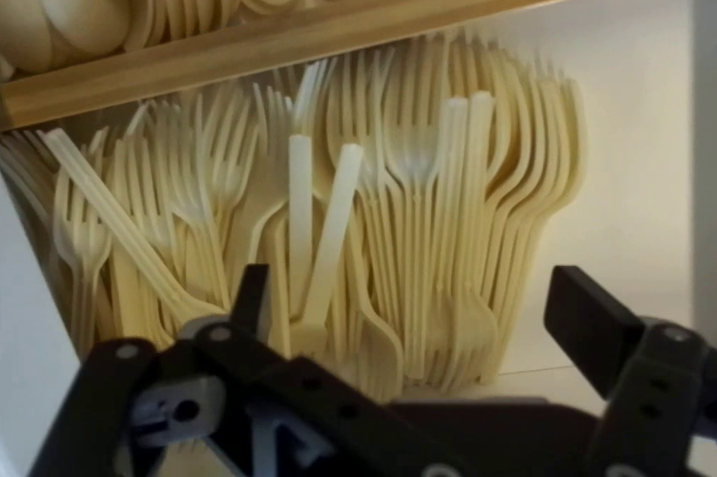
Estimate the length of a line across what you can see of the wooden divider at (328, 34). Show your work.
Physical span ≈ 1.6 cm
Endpoints: (322, 5), (333, 54)
Span in pixels = sqrt((333 - 322)^2 + (54 - 5)^2) = 50 px
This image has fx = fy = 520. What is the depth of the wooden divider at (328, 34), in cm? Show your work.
Depth = focal length * physical span / span in pixels = 520 * 1.6 / 50 = 16.6 cm
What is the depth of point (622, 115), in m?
0.23
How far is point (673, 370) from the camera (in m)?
0.10
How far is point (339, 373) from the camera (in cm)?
27.2
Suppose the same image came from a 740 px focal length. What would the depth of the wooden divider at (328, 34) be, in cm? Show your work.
Depth = focal length * physical span / span in pixels = 740 * 1.6 / 50 = 23.7 cm
